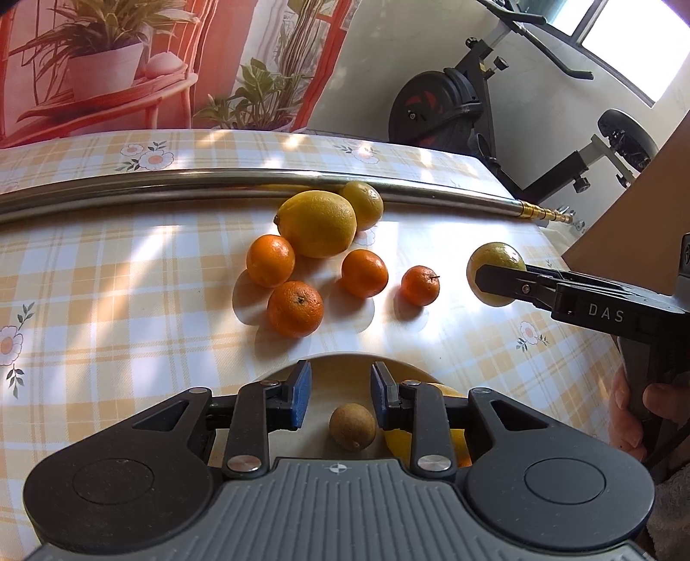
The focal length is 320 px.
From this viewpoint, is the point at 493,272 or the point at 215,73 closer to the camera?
the point at 493,272

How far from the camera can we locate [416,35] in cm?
108.0

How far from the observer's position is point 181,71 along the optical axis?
18.48 inches

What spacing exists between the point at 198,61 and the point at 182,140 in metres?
0.354

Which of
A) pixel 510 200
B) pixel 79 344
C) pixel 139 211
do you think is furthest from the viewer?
pixel 510 200

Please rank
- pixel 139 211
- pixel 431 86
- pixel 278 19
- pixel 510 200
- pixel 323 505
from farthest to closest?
pixel 431 86
pixel 278 19
pixel 510 200
pixel 139 211
pixel 323 505

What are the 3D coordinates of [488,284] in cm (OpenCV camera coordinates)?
(10.2, -0.5, 20.3)

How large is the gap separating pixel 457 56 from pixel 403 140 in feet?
1.909

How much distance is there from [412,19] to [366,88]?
42.0 centimetres

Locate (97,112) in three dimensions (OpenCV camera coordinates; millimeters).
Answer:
(-415, -309, 371)

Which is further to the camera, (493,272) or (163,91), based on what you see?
(163,91)

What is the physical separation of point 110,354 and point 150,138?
0.268 meters

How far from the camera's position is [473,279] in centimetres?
21.6

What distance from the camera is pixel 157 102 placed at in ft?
1.552

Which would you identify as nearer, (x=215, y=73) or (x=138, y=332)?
(x=138, y=332)

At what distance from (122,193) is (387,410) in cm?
26.0

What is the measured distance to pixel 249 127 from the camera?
2.535ft

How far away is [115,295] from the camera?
7.44 inches

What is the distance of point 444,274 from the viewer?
323 millimetres

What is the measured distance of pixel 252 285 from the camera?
237 mm

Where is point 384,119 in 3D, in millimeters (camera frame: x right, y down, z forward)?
(227, -869, 1451)

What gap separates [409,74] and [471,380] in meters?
1.511

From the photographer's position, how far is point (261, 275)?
221 millimetres
